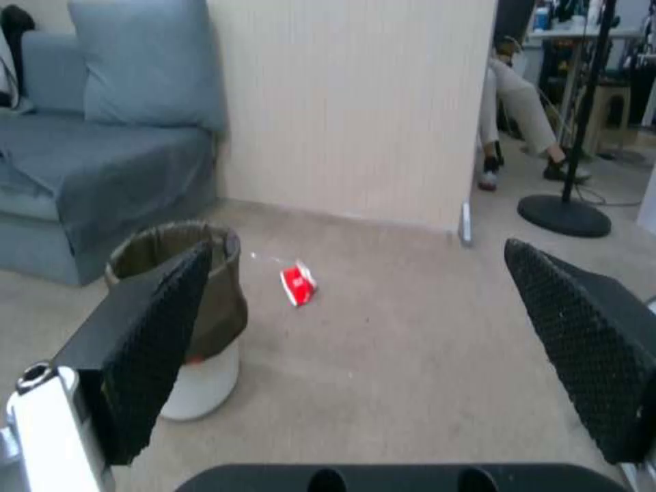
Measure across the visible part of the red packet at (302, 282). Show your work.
Actual size ≈ 9.3 cm
Edge pixels: (285, 291), (312, 277)
Size in pixels = √((312 - 285)² + (291 - 277)²) = 30 px
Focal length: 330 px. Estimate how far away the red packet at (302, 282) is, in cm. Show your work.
Depth = focal length × actual size / size in pixels = 330 × 9.3 / 30 = 102.3 cm
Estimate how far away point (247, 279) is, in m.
1.14
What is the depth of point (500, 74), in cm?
217.5
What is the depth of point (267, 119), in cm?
155.2
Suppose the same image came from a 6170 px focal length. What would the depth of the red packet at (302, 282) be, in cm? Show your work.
Depth = focal length × actual size / size in pixels = 6170 × 9.3 / 30 = 1912.7 cm
